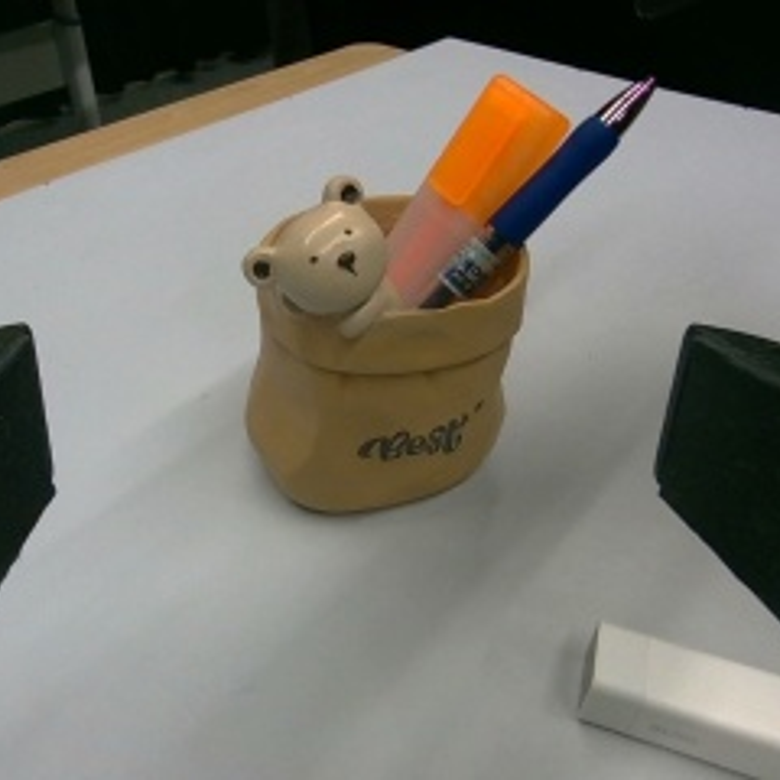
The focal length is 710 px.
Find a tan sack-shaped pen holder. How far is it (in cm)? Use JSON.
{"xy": [375, 414], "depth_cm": 19.9}
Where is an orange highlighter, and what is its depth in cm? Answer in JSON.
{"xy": [515, 128], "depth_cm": 19.0}
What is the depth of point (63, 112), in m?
2.15
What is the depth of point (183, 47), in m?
2.38
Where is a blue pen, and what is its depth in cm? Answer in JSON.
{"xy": [589, 144], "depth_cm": 18.7}
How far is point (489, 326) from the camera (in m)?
0.19
